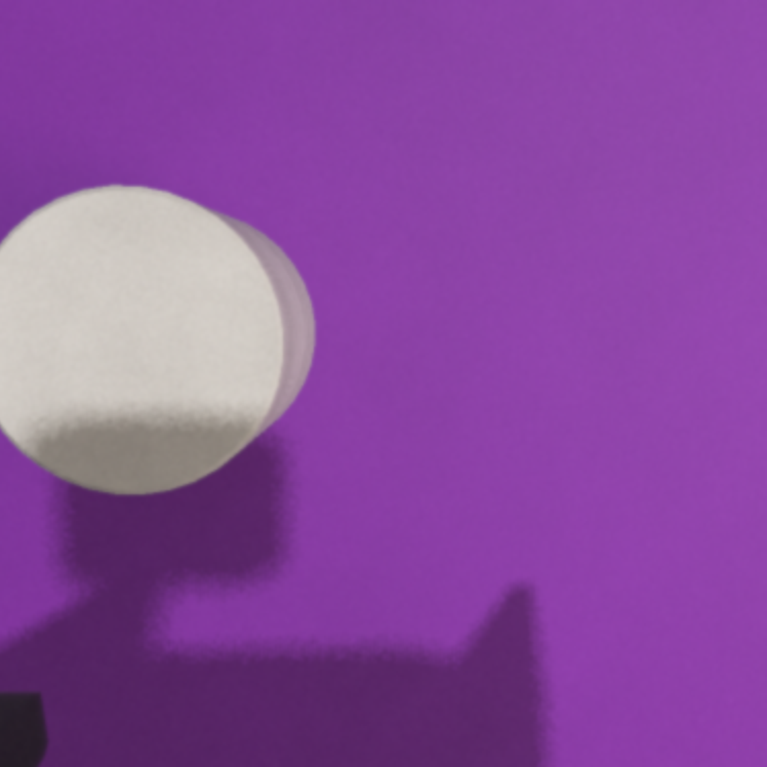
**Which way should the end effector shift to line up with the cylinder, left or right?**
Pretty sure it's left.

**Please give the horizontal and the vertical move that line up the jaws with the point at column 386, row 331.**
22 mm left and 5 mm up to line up with the point at column 386, row 331.

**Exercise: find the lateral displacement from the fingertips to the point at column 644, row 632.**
About 39 mm right.

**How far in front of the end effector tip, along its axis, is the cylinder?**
Approximately 84 mm.

